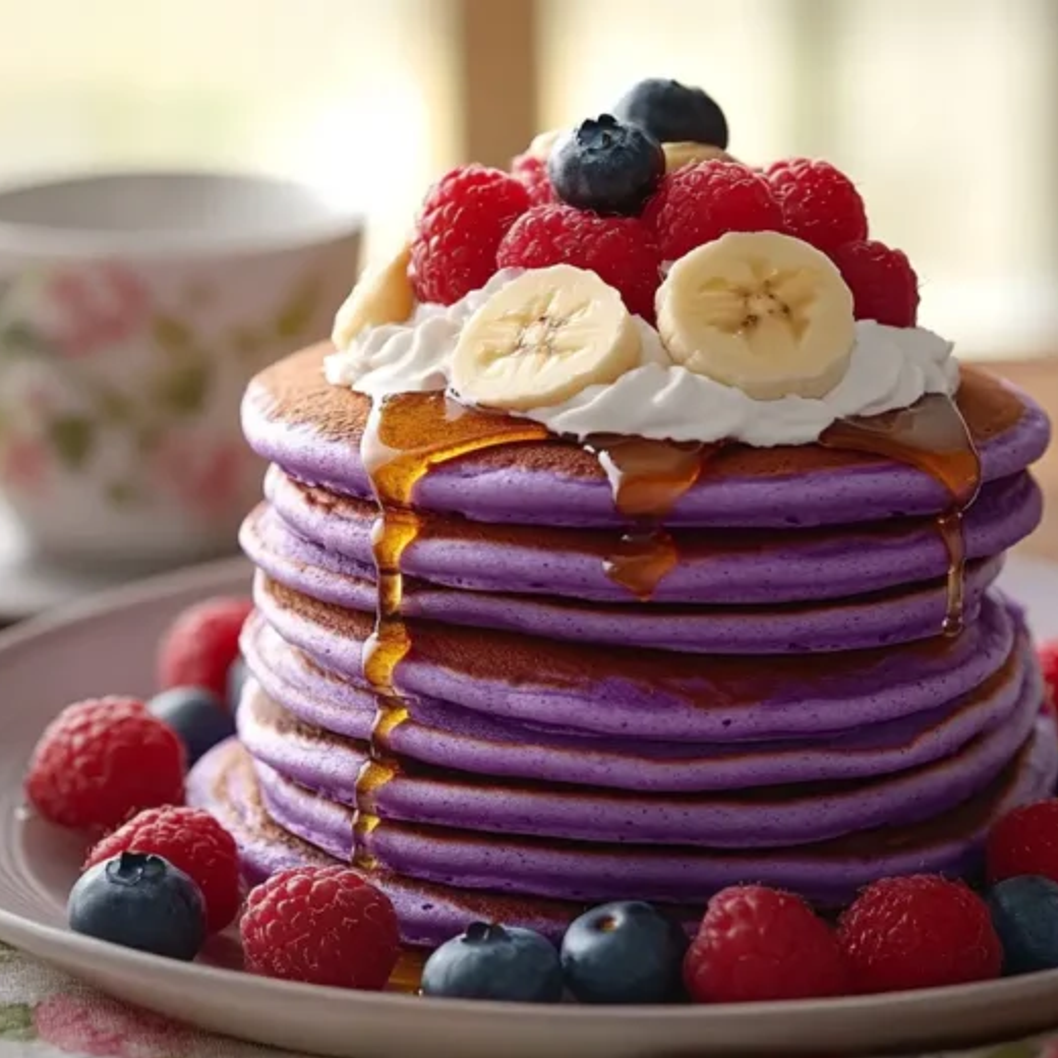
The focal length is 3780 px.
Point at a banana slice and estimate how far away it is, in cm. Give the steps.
Position in the image: (544, 340)
Endpoints: (452, 373), (629, 312)
Apparent size = sqrt((629 - 452)^2 + (373 - 312)^2) = 187 px
Actual size: about 2.8 cm
Depth = focal length * actual size / apparent size = 3780 * 2.8 / 187 = 56.6 cm
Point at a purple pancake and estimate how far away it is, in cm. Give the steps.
Position in the image: (668, 865)
Endpoints: (200, 802), (1050, 790)
Apparent size = sqrt((1050 - 200)^2 + (802 - 790)^2) = 850 px
Actual size: about 12.8 cm
Depth = focal length * actual size / apparent size = 3780 * 12.8 / 850 = 56.9 cm
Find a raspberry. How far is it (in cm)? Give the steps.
Position in the image: (916, 934)
Endpoints: (835, 934), (993, 934)
Apparent size = 993 - 835 = 158 px
Actual size: about 2.3 cm
Depth = focal length * actual size / apparent size = 3780 * 2.3 / 158 = 55.0 cm
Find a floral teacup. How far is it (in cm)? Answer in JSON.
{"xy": [123, 344], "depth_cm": 77.4}
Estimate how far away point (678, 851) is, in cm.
56.8
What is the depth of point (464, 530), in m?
0.558
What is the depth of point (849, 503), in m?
0.553
